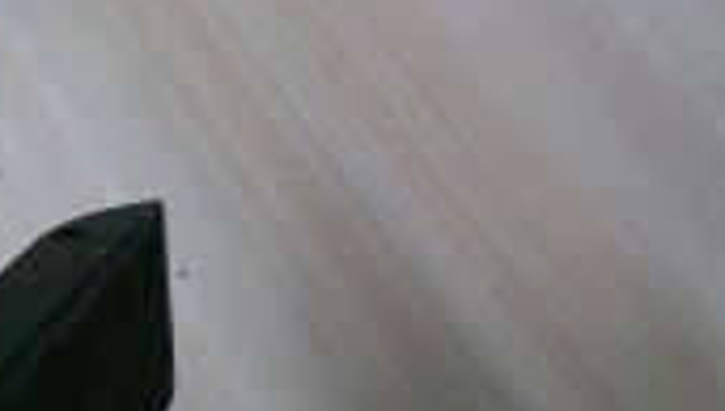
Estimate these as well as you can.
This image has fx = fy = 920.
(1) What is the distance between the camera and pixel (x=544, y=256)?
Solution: 13.3 centimetres
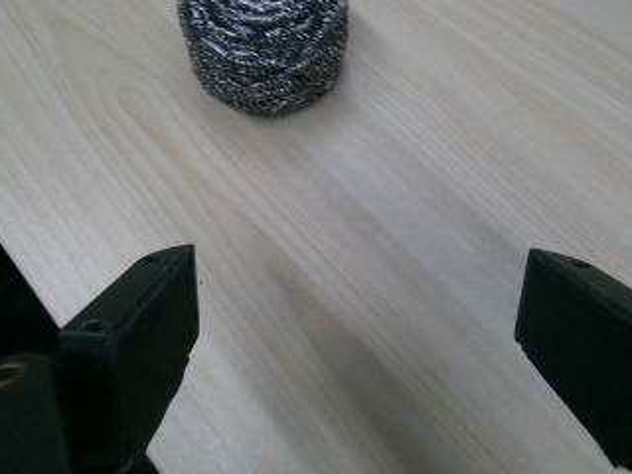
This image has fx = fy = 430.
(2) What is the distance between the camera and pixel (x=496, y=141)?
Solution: 16.0 centimetres
